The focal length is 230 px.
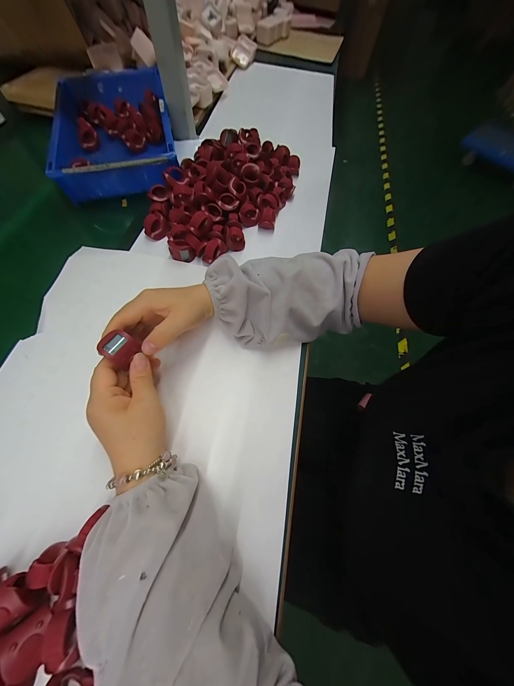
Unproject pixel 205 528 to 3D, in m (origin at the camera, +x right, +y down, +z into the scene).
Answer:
(-0.046, 0.168, 0.209)

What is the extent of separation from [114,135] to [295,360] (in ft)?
1.954

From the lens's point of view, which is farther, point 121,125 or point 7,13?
point 7,13

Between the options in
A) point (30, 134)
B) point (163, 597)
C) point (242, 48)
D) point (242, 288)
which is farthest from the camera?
point (242, 48)

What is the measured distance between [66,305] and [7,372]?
11.0cm

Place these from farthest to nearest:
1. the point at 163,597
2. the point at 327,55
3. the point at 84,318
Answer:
the point at 327,55, the point at 84,318, the point at 163,597

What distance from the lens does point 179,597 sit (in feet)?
0.538

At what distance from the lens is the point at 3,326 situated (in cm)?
110.5

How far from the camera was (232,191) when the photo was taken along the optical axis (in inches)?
15.46

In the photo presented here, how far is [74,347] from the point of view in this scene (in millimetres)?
340

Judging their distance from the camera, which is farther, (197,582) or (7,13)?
(7,13)

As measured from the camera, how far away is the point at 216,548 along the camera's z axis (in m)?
0.200

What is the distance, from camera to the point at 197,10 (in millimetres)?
739

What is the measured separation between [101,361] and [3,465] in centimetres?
17.5

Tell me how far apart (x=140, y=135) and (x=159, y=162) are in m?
0.148

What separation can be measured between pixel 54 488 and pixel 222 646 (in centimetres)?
24.4

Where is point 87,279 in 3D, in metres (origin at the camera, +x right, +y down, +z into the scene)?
(-0.258, -0.096, 0.352)

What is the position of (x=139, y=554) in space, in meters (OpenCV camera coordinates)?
(-0.086, 0.156, 0.170)

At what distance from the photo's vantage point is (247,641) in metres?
0.168

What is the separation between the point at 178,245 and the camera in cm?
36.1

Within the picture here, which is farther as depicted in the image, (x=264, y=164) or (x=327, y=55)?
(x=327, y=55)

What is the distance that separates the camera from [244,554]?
235 millimetres

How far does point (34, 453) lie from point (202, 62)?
3.222ft
